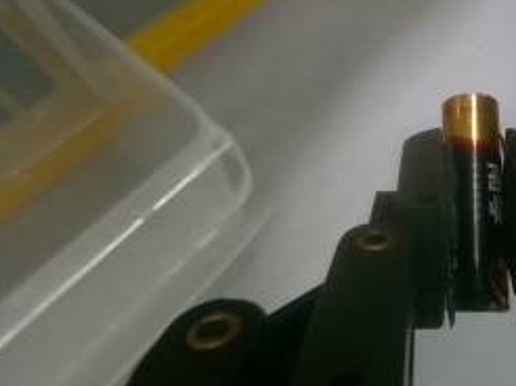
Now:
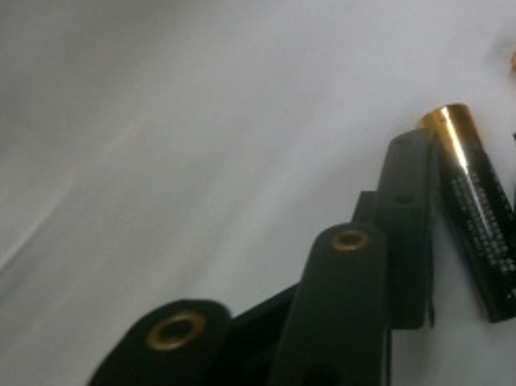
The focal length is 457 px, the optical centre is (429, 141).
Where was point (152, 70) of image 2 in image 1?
[318, 144]
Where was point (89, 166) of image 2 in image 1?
[285, 196]
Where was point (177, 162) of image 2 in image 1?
[332, 200]
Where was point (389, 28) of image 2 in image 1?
hidden
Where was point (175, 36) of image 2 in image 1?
[331, 125]
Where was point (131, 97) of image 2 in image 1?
[307, 158]
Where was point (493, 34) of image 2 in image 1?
hidden
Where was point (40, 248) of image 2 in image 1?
[261, 238]
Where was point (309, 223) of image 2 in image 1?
hidden
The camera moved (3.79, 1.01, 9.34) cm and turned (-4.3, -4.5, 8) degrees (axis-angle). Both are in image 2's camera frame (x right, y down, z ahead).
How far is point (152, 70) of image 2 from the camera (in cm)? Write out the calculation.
In image 1: (318, 144)
Lens distortion: small
Corrected for the turn = (318, 144) rotated by (4.3, 4.5, -8) degrees = (354, 123)
Disparity in x = 354 - 152 = 202 px
Pixels from centre = 354 - 429 = -75 px
Depth = (focal length · move right - pixels from centre · move ahead) / disparity = (457 · 3.79 - (-75) · 9.34) / 202 = (1732.03 - (-700.5)) / 202 = 2432.53 / 202 = 12.0 cm
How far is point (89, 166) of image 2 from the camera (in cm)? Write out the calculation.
In image 1: (285, 196)
Lens distortion: small
Corrected for the turn = (285, 196) rotated by (4.3, 4.5, -8) degrees = (331, 177)
Disparity in x = 331 - 89 = 242 px
Pixels from centre = 331 - 429 = -98 px
Depth = (focal length · move right - pixels from centre · move ahead) / disparity = (457 · 3.79 - (-98) · 9.34) / 242 = (1732.03 - (-915.32)) / 242 = 2647.35 / 242 = 10.9 cm
